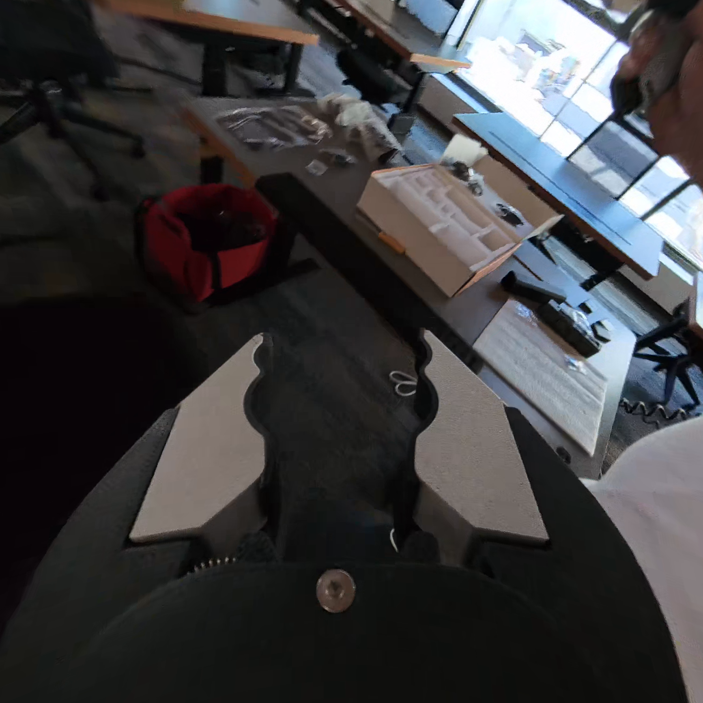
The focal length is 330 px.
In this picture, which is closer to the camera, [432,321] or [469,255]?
[432,321]

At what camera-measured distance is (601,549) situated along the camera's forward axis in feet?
0.19

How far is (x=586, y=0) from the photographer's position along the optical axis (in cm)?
277.8

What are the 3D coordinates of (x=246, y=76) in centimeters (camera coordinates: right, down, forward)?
(-81.0, -209.8, 257.0)

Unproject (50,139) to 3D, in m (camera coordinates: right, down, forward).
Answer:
(-1.355, -0.947, 1.480)

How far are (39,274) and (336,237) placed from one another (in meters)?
1.15

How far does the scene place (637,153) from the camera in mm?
2173

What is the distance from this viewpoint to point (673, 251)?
121.49 inches

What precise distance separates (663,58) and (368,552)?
1192 millimetres

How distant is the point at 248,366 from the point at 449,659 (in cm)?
8.9

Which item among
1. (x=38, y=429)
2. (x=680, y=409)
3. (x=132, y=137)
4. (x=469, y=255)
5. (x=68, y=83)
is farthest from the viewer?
(x=680, y=409)

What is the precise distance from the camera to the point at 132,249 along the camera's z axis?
1333 millimetres

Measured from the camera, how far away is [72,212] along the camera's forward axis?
132.1 centimetres

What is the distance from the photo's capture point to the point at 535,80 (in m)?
3.20

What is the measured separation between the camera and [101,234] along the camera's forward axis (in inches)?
51.70

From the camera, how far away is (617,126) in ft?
7.21

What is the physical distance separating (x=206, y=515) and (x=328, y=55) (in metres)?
4.68

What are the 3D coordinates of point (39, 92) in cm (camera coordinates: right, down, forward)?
(-119.2, -98.3, 126.2)

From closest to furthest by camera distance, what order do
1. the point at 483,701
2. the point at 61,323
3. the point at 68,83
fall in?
the point at 483,701, the point at 61,323, the point at 68,83

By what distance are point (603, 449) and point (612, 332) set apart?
486 millimetres

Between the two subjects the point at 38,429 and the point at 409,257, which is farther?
the point at 409,257

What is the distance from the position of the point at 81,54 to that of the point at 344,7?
4.372ft

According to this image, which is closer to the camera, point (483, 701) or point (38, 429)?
point (483, 701)
